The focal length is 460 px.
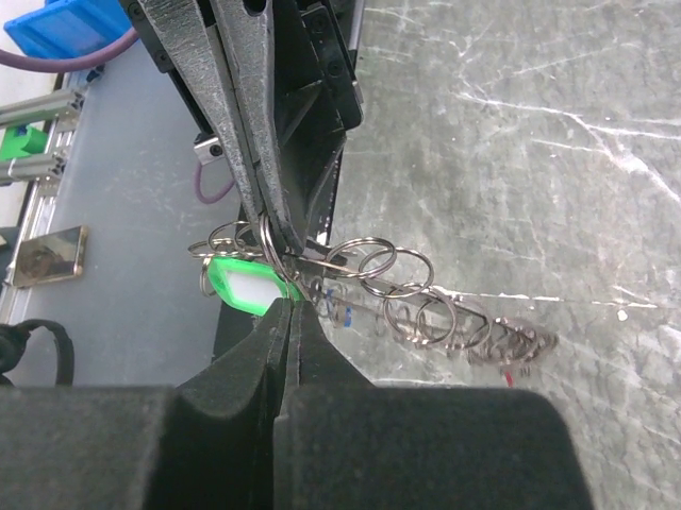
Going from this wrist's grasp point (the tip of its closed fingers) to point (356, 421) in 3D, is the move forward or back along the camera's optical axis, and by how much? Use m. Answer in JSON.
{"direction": "back", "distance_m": 0.117}

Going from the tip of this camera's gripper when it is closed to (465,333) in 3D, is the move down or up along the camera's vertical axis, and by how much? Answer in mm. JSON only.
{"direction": "down", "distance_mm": 47}

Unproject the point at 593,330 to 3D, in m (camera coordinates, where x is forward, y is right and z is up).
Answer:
(0.361, 0.191, -0.058)

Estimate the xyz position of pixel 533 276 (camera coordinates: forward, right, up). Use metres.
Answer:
(0.389, 0.158, -0.018)

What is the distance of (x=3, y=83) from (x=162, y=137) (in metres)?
1.600

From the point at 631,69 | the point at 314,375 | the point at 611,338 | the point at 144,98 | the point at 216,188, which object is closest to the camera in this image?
the point at 314,375

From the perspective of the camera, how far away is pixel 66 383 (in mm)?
577

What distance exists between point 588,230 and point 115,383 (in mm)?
536

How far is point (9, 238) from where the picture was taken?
96.0 centimetres

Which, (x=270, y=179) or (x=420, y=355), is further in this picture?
(x=420, y=355)

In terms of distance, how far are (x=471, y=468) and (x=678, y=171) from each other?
0.425 metres

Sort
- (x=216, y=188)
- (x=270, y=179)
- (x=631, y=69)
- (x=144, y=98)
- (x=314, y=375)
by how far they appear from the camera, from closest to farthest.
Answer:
1. (x=314, y=375)
2. (x=270, y=179)
3. (x=631, y=69)
4. (x=216, y=188)
5. (x=144, y=98)

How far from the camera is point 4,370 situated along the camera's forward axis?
0.614m

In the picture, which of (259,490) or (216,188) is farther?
(216,188)

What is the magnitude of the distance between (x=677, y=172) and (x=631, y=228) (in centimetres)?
5.3

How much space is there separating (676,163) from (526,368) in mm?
195

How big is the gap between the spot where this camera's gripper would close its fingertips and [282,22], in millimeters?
108

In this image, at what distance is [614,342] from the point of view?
354 millimetres

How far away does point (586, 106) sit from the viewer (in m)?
0.407

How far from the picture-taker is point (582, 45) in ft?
1.384

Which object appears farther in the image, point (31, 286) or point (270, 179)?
point (31, 286)

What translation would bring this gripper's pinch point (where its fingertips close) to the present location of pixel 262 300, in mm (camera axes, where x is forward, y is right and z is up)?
(16, -13, 2)

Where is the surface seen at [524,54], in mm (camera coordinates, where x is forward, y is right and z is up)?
(444, 172, 189)

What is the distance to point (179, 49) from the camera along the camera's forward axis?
150 mm

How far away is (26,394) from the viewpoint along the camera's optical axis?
3.2 cm

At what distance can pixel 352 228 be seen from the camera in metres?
0.472

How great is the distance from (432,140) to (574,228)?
0.154m
